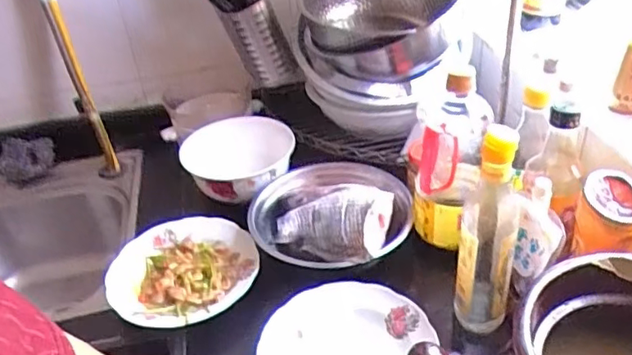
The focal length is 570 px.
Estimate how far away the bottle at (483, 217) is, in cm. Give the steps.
Edge pixels: (504, 125), (473, 333)
Real size ≈ 23.1 cm
Size in pixels = sqrt((504 - 473)^2 + (333 - 125)^2) = 210 px
Distance from the camera = focal length * real size / size in pixels = 570 * 23.1 / 210 = 62.7 cm
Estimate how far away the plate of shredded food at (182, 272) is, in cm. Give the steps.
Edge pixels: (105, 295), (258, 251)
Real size ≈ 21.3 cm
Size in pixels = sqrt((258 - 105)^2 + (295 - 251)^2) = 159 px
Distance from the camera = focal length * real size / size in pixels = 570 * 21.3 / 159 = 76.4 cm
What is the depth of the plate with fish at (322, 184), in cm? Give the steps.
Edge pixels: (247, 215), (412, 215)
Real size ≈ 22.8 cm
Size in pixels = 412 - 247 = 165 px
Distance from the camera = focal length * real size / size in pixels = 570 * 22.8 / 165 = 78.8 cm
